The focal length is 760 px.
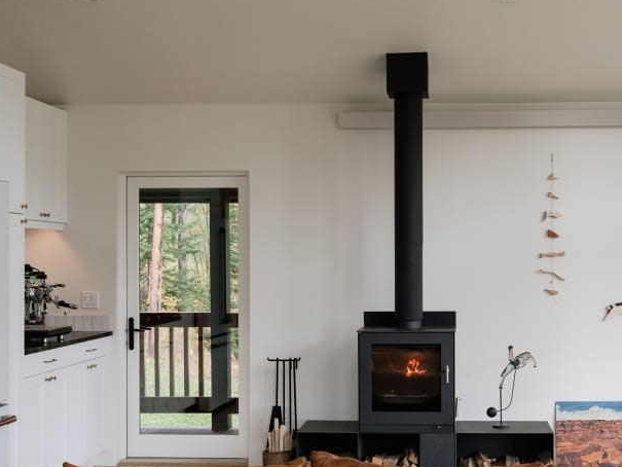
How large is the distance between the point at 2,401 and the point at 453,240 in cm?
303

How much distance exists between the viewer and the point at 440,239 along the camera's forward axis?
17.3ft

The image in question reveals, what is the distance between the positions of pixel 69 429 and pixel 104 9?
2.56 m

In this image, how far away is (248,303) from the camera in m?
5.50

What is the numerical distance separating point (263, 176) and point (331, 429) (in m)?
1.80

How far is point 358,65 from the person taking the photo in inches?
190

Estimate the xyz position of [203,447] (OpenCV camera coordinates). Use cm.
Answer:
(-76, 152, 544)

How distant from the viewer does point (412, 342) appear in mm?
4594

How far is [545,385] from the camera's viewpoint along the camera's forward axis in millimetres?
5162

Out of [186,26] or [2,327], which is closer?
[2,327]

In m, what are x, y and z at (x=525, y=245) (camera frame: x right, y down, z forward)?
(1.49, 0.08, 5.23)

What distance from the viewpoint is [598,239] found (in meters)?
5.19

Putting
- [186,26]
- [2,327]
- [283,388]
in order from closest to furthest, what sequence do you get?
[2,327], [186,26], [283,388]

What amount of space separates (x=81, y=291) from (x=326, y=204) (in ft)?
6.04

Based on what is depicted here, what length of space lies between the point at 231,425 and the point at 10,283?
6.64 feet

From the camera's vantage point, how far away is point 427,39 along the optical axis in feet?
14.7

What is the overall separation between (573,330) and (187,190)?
290 cm

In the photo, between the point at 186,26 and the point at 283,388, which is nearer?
the point at 186,26

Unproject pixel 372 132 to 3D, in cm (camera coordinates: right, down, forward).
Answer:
(43, -71, 534)

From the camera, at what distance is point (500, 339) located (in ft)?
17.1

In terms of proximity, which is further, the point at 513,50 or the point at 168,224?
the point at 168,224

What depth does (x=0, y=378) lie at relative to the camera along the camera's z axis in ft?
11.8

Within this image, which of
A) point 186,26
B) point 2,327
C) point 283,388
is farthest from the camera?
point 283,388
